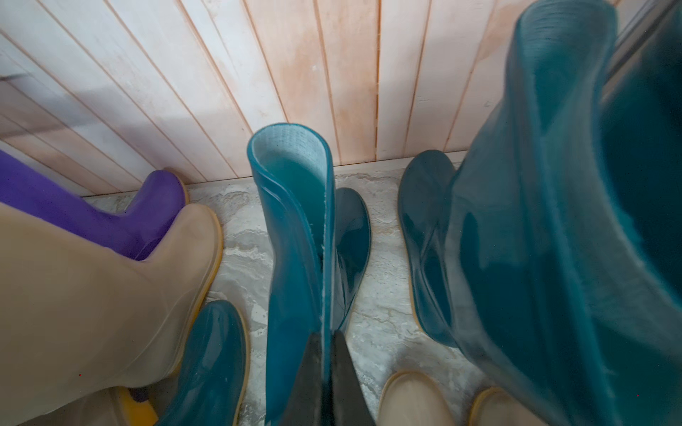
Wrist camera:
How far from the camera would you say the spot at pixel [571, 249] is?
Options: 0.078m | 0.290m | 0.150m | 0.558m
0.078m
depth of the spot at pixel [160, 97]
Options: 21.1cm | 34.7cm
34.7cm
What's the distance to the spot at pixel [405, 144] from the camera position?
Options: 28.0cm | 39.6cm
39.6cm
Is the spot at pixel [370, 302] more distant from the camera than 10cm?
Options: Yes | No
Yes
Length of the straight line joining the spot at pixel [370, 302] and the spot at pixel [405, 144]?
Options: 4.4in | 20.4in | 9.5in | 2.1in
9.5in
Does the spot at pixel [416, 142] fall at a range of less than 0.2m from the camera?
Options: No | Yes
No
